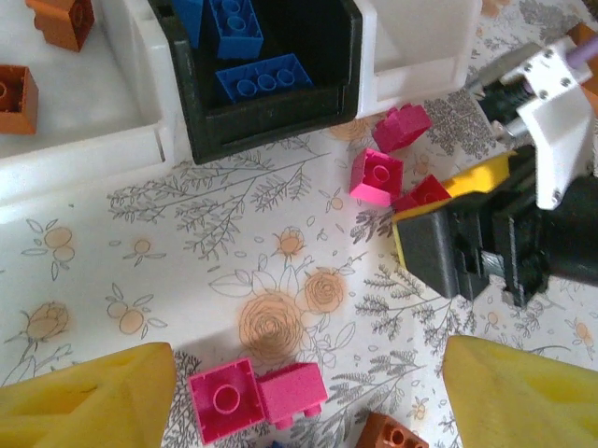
If the photo is cropped starting at the upper edge, would the pink brick at pixel (x=293, y=389) be removed before the blue lego at pixel (x=281, y=74)?
no
If a waterline drawn on the image rose steadily from its bottom edge, which of the pink brick at pixel (x=293, y=389) or the blue brick at pixel (x=231, y=21) would it reach last?
the blue brick
Do you disagree or agree: the gripper isn't to the right of the blue brick at pixel (x=231, y=21) in the wrist camera image.
disagree
